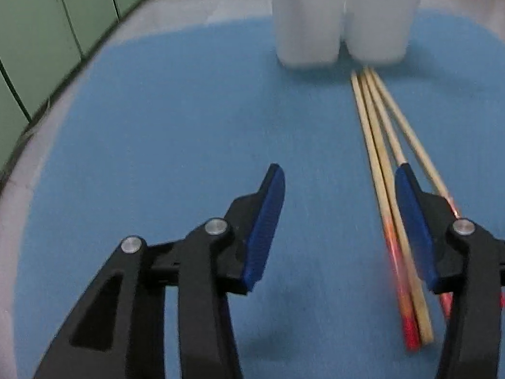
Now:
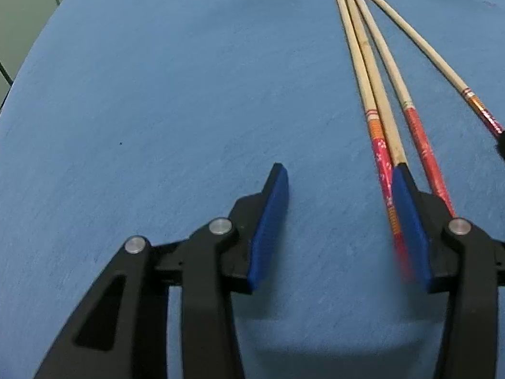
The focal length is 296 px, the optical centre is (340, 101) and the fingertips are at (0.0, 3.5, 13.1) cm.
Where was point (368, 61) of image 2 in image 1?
[384, 168]
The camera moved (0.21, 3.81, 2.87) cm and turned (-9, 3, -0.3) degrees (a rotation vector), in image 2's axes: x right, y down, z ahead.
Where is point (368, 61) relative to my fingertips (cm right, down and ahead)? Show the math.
In image 1: (384, 168)
Lens distortion: small
Corrected for the turn = (384, 168) rotated by (9, -3, 0.3) degrees = (367, 120)
Disparity in y = 120 - 61 = 59 px
Pixels from centre = 120 - 101 = 19 px
Depth = (focal length * move down - pixels from centre * move ahead) / disparity = (296 * 3.81 - 19 * 2.87) / 59 = (1127.76 - 54.53) / 59 = 1073.23 / 59 = 18.2 cm
Right of the camera = (x - centre x) * depth / focal length = (368 - 340) * 18.2 / 296 = 1.7 cm
Down from the camera = (y - centre y) * depth / focal length = (61 - 101) * 18.2 / 296 = -2.5 cm
From the fingertips = (right, down, depth) - fingertips = (1.7, -2.5, 18.2) - (0.0, 3.5, 13.1) = (1.7, -6.0, 5.1) cm
If I closed now, would that point be between the fingertips? no
